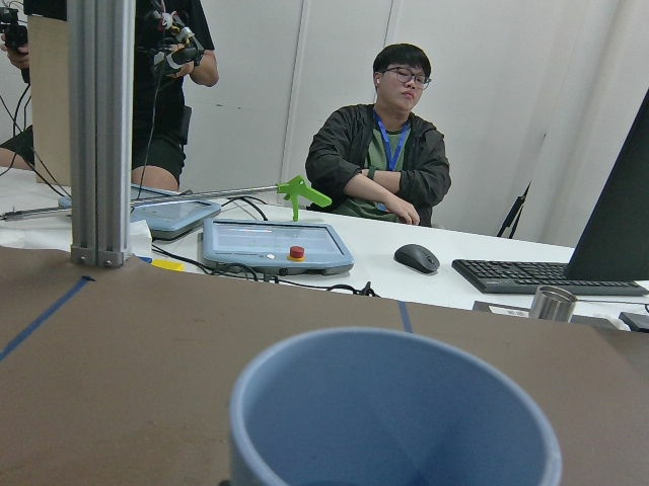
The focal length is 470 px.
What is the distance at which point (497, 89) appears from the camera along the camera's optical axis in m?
2.426

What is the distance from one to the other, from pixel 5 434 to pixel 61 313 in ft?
0.573

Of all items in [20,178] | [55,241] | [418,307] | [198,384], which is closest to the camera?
[198,384]

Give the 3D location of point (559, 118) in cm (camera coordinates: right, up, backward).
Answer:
(107.9, 56.7, -216.5)

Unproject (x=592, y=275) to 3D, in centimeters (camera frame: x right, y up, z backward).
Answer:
(41.8, -5.4, -73.4)

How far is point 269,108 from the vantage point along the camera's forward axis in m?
2.428

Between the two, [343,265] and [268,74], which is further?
[268,74]

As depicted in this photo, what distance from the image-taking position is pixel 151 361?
447 mm

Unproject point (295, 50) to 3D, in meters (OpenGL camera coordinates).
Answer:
(-0.150, 0.954, -2.333)

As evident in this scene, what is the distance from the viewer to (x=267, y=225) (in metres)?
1.069

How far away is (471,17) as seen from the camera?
2.303 metres

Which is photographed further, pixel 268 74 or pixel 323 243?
pixel 268 74

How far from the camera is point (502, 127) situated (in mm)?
2492

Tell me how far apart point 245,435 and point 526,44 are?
104.75 inches

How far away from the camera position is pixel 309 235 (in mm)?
1055

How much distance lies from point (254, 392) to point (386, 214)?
1406 mm

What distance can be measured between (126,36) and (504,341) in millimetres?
565

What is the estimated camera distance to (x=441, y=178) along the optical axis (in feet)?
5.066

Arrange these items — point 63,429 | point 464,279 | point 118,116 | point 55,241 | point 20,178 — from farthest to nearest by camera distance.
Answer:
point 20,178 → point 464,279 → point 55,241 → point 118,116 → point 63,429

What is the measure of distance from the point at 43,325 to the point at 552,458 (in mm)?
488

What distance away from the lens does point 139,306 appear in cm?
53.5

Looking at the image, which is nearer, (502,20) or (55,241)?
(55,241)

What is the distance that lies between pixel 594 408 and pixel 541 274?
628 millimetres
